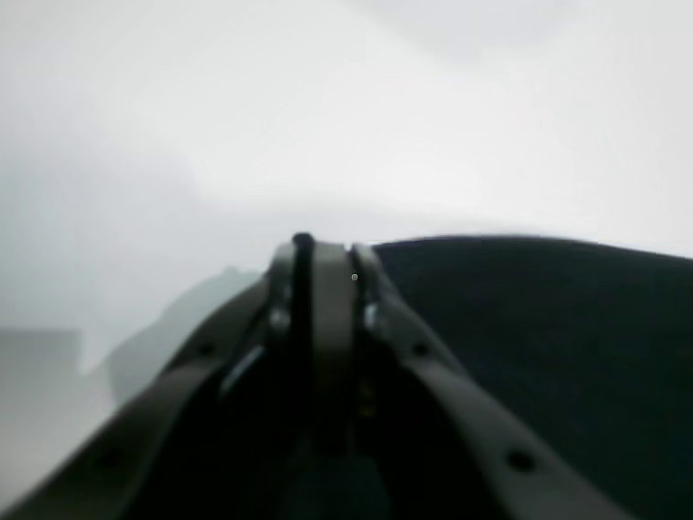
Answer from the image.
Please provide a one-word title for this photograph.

Grasping

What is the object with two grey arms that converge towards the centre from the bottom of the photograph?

It is a mechanical gripper.

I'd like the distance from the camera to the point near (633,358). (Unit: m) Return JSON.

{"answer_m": 0.158}

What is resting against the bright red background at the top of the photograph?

The background is white, not red.

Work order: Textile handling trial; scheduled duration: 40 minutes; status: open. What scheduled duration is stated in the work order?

40 minutes

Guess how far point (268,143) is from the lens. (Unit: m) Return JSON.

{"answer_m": 0.159}

